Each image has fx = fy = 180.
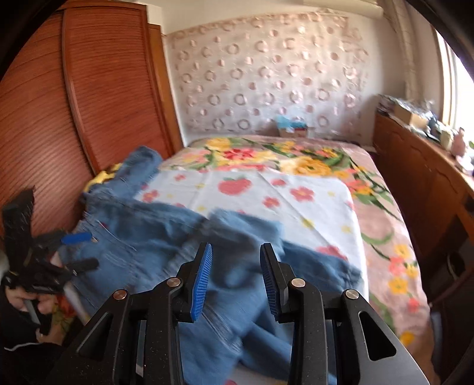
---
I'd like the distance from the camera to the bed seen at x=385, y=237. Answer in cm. Roughly 55 centimetres
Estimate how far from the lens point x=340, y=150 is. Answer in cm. Roughly 119 centimetres
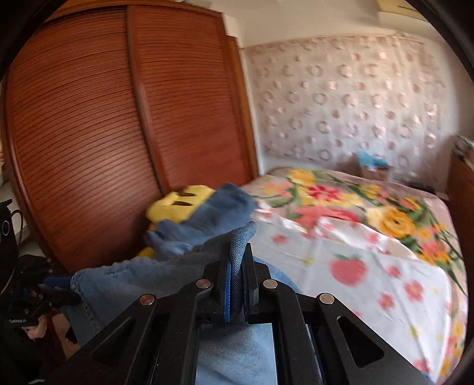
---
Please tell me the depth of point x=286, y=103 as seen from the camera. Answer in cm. Roughly 189 centimetres
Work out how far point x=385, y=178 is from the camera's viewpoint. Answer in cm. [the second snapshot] Roughly 134 centimetres
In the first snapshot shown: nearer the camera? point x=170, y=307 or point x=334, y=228 Point x=170, y=307
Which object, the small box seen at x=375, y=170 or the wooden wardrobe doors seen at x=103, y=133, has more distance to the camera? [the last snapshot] The small box
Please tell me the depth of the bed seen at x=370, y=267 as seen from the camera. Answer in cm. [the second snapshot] Roughly 29 centimetres
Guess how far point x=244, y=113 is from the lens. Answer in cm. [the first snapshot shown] Roughly 204 centimetres
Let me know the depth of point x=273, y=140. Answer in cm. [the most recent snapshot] Roughly 226 centimetres
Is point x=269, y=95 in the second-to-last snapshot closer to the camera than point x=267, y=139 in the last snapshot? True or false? True
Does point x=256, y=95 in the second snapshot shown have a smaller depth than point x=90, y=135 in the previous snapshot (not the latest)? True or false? False
